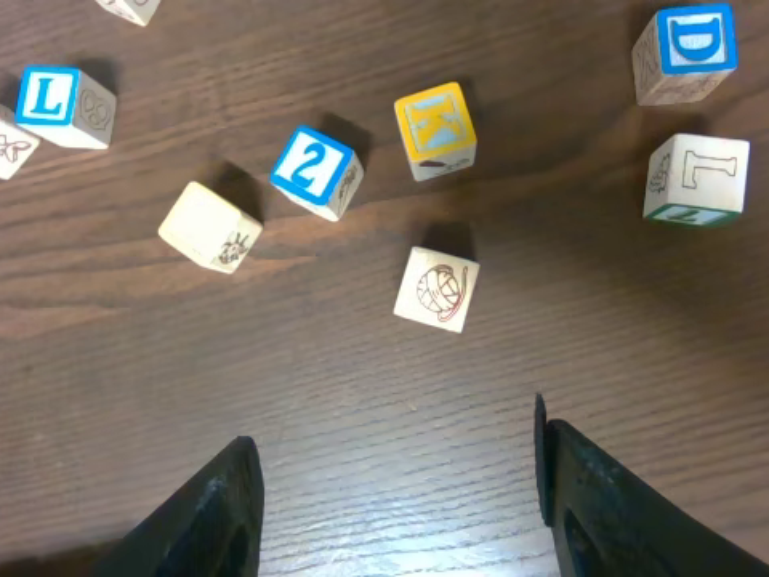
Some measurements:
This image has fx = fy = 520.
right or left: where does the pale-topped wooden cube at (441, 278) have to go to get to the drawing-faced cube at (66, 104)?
Left
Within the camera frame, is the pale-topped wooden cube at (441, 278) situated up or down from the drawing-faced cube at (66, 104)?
Down
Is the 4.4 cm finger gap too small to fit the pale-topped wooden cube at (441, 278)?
No
